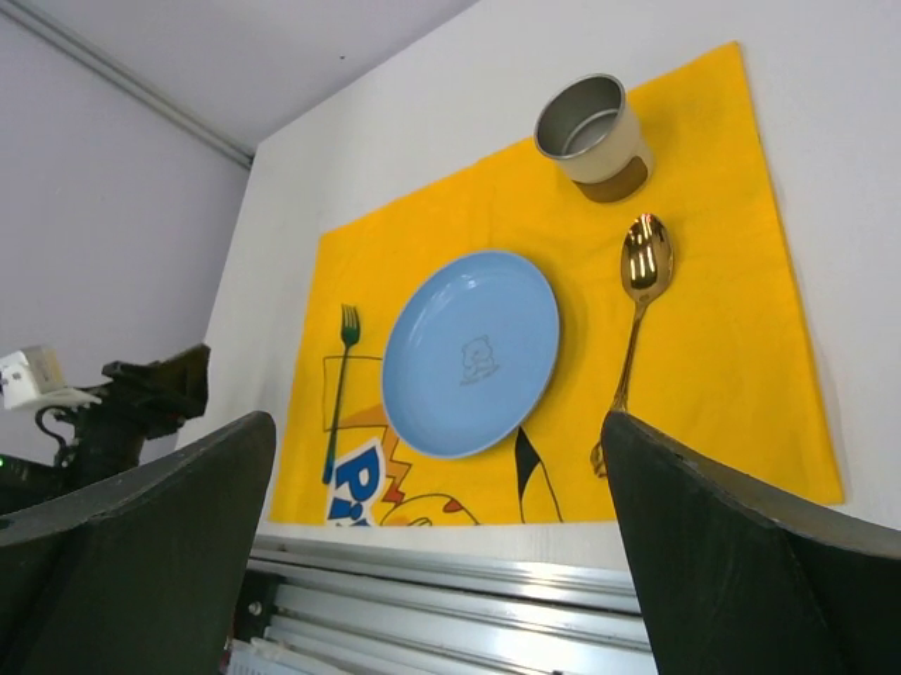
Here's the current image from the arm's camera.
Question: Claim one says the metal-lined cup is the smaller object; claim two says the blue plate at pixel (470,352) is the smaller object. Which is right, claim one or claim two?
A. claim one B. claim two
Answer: A. claim one

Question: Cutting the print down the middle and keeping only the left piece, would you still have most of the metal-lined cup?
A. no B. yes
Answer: A. no

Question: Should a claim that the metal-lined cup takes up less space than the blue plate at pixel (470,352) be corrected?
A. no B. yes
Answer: A. no

